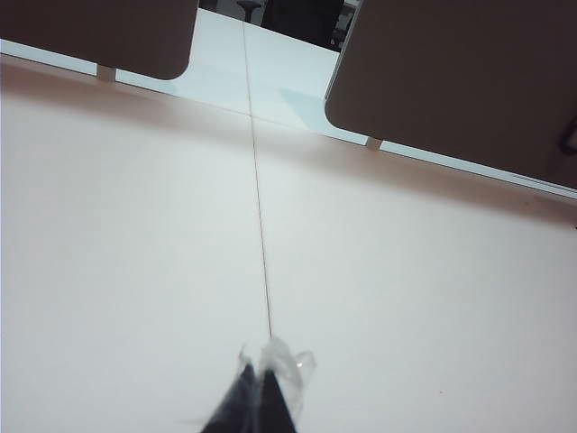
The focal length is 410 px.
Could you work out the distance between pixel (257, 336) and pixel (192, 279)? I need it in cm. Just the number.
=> 6.7
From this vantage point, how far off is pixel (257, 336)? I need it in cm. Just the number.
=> 28.0
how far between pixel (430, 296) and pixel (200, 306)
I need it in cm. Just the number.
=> 21.3
